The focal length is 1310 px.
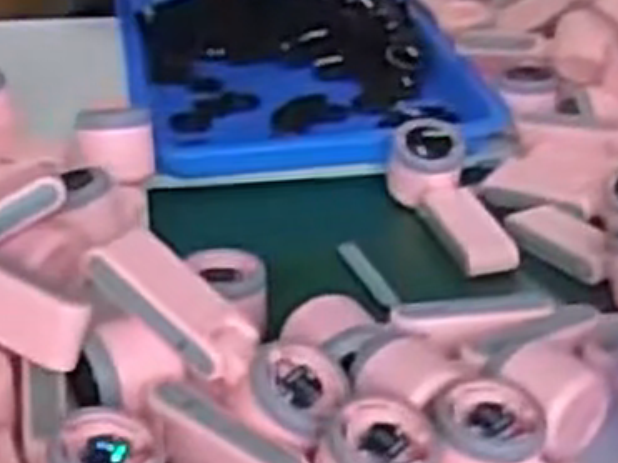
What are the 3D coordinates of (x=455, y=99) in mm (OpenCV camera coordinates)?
(132, -119, 1178)

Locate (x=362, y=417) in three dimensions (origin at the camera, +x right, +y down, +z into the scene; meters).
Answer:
(0.027, 0.095, 0.676)

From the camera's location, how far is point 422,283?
1.028 meters

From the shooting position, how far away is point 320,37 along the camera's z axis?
1311 millimetres

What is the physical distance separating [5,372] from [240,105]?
53.0cm

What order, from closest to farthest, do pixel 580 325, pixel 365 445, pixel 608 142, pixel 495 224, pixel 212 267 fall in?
pixel 365 445, pixel 580 325, pixel 212 267, pixel 495 224, pixel 608 142

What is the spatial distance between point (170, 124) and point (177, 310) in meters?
0.441

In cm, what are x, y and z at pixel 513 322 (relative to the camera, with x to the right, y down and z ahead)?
(12.1, 5.3, 77.3)

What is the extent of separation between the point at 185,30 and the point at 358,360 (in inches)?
26.79

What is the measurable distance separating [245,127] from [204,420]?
1.592 ft

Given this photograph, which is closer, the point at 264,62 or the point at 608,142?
the point at 608,142

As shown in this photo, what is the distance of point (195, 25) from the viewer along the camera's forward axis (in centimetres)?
134.7

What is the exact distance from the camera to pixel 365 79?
1263 mm

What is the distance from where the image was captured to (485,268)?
0.948m

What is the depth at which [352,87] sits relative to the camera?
1204mm

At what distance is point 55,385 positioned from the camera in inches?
27.83

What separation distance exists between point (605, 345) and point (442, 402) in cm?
12.2

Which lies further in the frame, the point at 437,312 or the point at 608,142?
the point at 608,142

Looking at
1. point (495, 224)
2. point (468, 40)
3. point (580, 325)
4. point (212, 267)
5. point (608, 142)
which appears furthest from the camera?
point (468, 40)

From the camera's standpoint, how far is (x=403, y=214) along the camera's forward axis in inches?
41.55

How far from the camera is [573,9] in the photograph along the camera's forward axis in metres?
1.116

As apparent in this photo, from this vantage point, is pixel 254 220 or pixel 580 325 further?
pixel 254 220

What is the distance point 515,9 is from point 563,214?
11.02 inches
